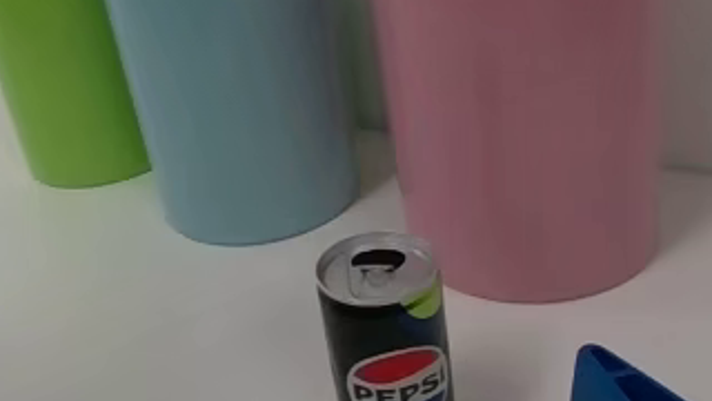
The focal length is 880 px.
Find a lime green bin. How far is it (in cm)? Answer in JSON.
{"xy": [58, 27], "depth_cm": 66.3}
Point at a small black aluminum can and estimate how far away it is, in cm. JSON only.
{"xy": [386, 359], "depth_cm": 35.7}
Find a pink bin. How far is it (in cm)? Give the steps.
Pixel: (523, 65)
Edge pixels: (383, 73), (659, 73)
Size in pixels = 659 − 383 = 276 px
Actual size ≈ 14.2 cm
Distance = focal length × actual size / size in pixels = 880 × 14.2 / 276 = 45.3 cm
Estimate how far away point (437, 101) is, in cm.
45.6
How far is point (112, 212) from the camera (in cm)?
67.5
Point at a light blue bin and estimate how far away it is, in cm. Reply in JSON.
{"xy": [225, 52], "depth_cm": 54.0}
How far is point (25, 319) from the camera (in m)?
0.563
